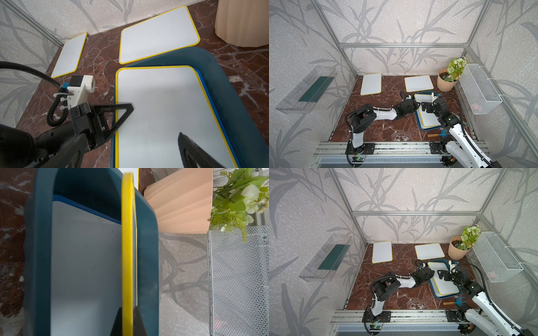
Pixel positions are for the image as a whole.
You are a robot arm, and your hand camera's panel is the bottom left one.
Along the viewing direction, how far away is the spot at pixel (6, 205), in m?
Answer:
0.08 meters
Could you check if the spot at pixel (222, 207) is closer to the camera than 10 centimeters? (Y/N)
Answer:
N
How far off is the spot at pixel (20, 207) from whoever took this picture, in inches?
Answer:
4 inches
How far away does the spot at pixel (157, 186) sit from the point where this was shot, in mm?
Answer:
344 millimeters
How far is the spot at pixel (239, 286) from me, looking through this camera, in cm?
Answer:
42 centimeters
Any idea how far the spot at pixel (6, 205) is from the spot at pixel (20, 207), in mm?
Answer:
9 millimeters
